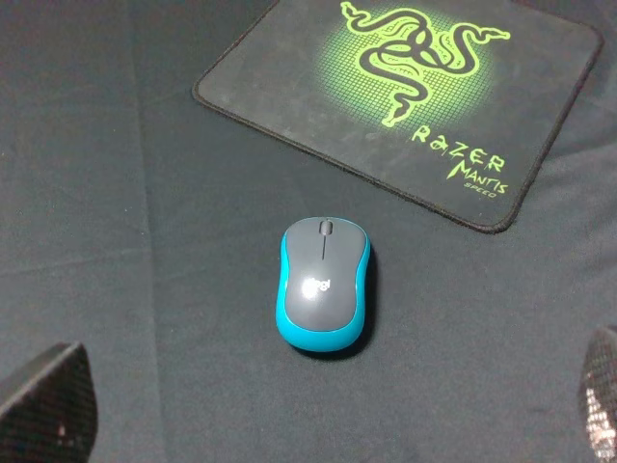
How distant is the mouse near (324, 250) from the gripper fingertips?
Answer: It's 23.0 cm.
